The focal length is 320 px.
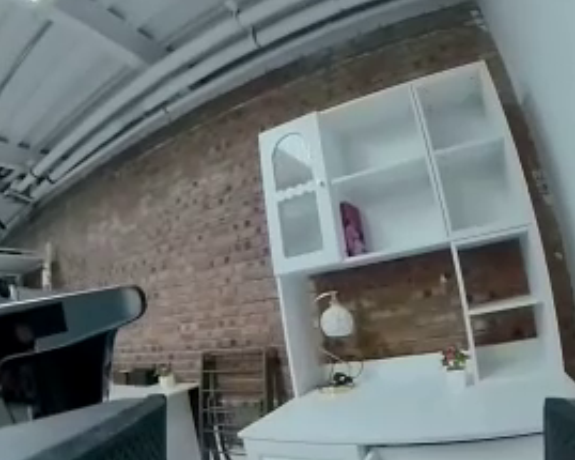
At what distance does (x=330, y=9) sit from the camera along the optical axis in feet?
4.902

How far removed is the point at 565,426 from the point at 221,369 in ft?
6.656

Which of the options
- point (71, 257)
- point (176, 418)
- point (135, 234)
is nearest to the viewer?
point (176, 418)

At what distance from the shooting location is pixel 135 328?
2.315 meters

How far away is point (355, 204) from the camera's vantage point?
148.1 cm

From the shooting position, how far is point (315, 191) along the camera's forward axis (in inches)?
52.16

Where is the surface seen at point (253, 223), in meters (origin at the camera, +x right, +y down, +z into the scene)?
(-0.200, -0.038, 1.883)

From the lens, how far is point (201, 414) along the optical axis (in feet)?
5.538

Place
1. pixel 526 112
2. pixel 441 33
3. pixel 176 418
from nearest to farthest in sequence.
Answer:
pixel 526 112
pixel 441 33
pixel 176 418

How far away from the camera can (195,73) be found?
1911mm

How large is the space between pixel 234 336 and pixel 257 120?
1.320 metres

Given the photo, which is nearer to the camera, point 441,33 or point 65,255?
point 441,33

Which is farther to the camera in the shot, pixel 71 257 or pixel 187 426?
pixel 71 257

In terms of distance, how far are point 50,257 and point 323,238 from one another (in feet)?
10.430

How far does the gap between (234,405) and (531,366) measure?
5.259 ft

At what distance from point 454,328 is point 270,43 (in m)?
1.838

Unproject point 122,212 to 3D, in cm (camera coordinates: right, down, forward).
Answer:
(-134.8, -14.9, 256.1)

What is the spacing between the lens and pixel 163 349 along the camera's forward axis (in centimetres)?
213.9

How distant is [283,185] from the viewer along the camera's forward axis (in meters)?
1.428

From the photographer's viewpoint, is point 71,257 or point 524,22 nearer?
point 524,22

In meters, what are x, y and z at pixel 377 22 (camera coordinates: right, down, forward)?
(0.480, -1.221, 1.655)

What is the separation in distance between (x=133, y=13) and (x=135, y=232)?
1518mm

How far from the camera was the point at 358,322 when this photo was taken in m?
1.502
